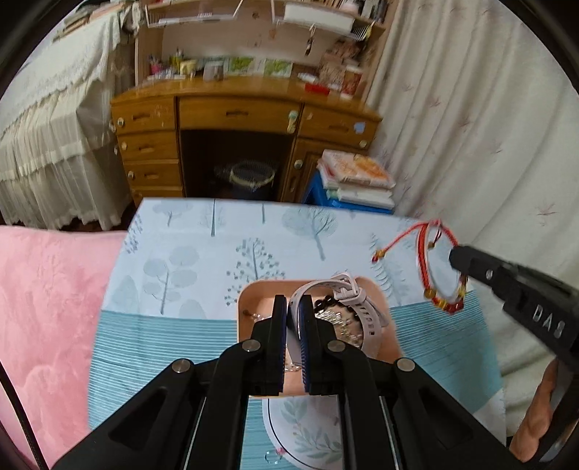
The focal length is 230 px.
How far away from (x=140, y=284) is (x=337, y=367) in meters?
0.288

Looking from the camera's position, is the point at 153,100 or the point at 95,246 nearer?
the point at 95,246

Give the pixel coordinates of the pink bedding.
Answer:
[52,308]

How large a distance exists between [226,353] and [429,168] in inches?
30.97

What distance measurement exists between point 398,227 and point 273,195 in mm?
893

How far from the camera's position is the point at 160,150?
0.845m

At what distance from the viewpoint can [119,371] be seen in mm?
171

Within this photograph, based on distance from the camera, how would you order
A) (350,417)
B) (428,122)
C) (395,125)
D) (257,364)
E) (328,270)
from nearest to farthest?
1. (350,417)
2. (257,364)
3. (328,270)
4. (428,122)
5. (395,125)

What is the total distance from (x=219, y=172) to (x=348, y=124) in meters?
0.705

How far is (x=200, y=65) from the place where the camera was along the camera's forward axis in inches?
36.72

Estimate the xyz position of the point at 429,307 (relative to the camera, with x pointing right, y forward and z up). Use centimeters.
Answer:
(23.5, 31.0, -11.8)

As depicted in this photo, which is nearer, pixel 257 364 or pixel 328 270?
pixel 257 364

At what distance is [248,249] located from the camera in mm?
326

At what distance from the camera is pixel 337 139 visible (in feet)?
2.932

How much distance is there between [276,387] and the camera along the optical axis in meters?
0.064

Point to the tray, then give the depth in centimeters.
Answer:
(249, 290), 24.0 centimeters

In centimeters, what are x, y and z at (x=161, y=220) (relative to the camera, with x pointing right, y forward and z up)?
(-21.3, 33.0, 2.6)

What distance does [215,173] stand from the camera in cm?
113.8

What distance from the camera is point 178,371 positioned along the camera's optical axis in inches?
2.37

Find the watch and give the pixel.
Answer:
(357, 308)
